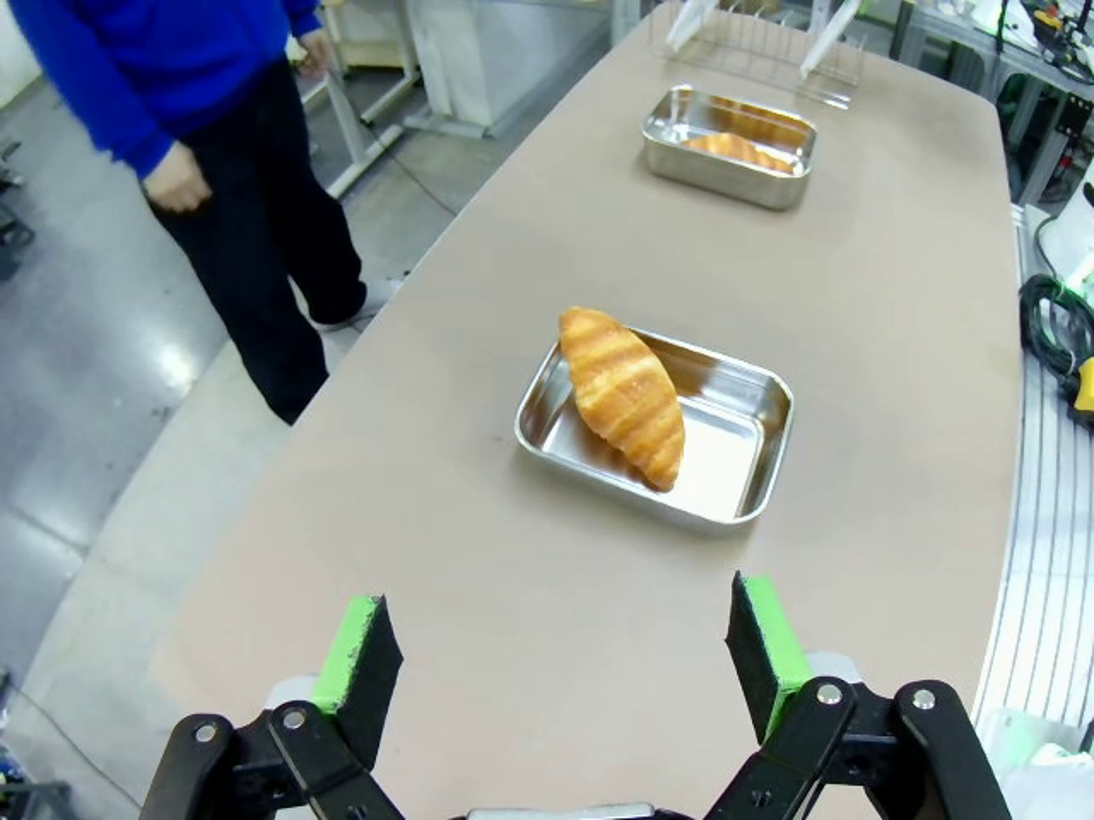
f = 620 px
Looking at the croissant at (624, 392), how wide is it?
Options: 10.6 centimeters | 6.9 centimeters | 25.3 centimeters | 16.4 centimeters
6.9 centimeters
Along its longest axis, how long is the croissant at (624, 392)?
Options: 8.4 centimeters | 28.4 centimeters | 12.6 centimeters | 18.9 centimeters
12.6 centimeters
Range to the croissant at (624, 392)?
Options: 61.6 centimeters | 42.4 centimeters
42.4 centimeters
